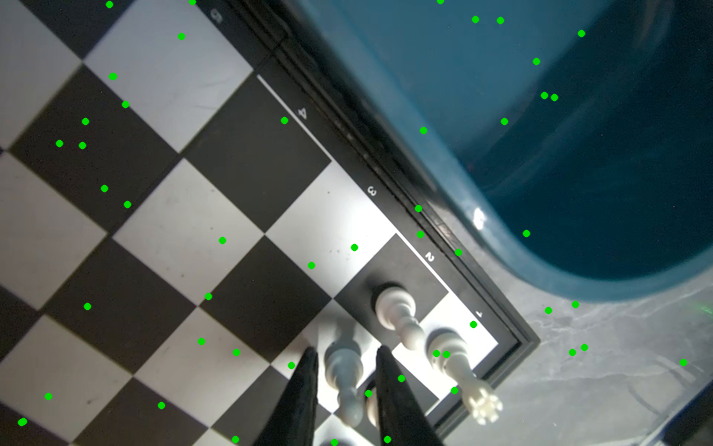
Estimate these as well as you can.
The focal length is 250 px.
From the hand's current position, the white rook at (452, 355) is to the right.
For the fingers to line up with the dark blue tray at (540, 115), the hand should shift 8.9 centimetres to the right.
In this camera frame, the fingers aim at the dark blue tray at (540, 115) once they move up.
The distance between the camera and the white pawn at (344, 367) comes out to 9.7 centimetres.
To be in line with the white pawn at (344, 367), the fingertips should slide 0.1 centimetres to the left.
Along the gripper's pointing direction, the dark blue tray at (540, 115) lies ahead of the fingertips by 5.9 centimetres.
